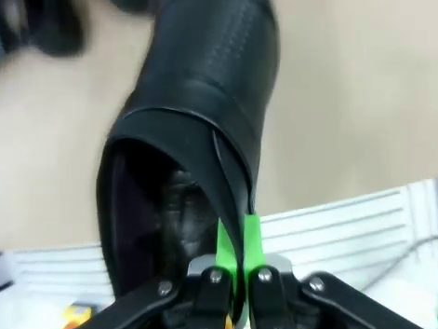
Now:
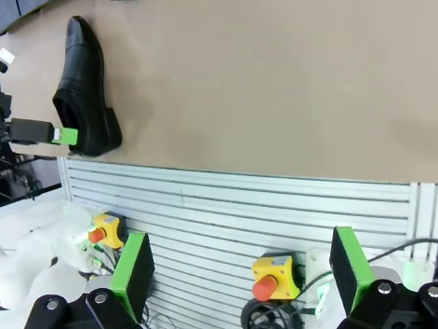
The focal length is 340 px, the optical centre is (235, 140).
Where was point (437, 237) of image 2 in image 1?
[436, 234]
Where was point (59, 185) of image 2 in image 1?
[11, 283]
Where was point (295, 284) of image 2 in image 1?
hidden
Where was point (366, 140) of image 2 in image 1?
[368, 153]
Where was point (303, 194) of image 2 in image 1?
[294, 232]
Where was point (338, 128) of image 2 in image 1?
[336, 149]
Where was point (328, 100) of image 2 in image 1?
[321, 123]
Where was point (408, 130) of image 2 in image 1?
[406, 133]
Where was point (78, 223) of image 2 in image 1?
[44, 321]
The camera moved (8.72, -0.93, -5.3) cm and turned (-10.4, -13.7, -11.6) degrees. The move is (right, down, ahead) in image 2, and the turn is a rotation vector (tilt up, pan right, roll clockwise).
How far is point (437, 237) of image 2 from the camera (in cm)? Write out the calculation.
Match in image 1: (436, 234)
Lens distortion: too large to triangulate
Estimated depth ~ 48.6 cm
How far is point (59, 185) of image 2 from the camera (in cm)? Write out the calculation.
Match in image 1: (11, 283)
Lens distortion: too large to triangulate
Estimated depth ~ 120.7 cm
